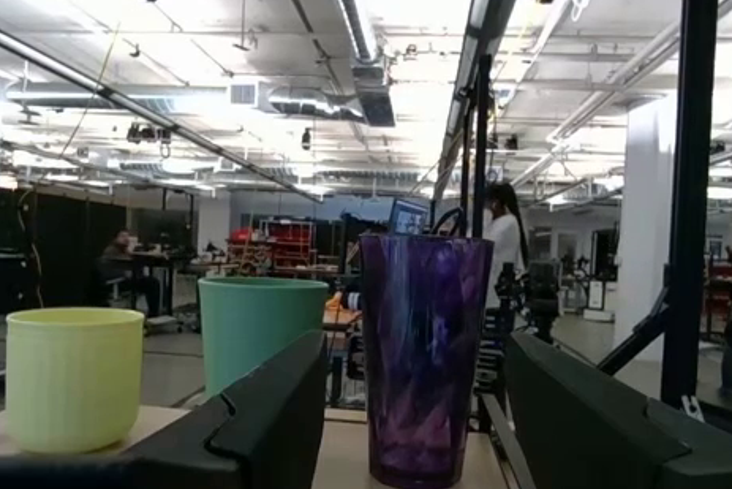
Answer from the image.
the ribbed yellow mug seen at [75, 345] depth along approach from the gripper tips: 20 cm
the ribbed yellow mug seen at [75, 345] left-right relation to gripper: left
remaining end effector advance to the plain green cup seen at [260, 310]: 18 cm
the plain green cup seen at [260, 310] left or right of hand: left
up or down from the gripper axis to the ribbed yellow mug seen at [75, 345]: down
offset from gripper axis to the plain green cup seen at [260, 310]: left: 8 cm, down: 7 cm
